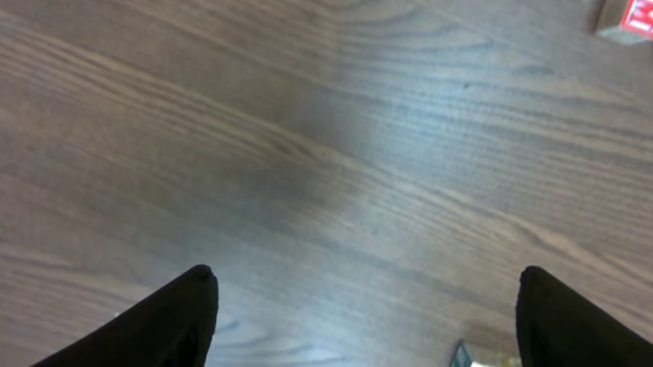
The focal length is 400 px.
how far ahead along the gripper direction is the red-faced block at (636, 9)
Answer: 21.9 cm
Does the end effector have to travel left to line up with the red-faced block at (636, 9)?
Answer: no
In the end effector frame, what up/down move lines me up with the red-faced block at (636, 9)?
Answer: up: 4.0 cm
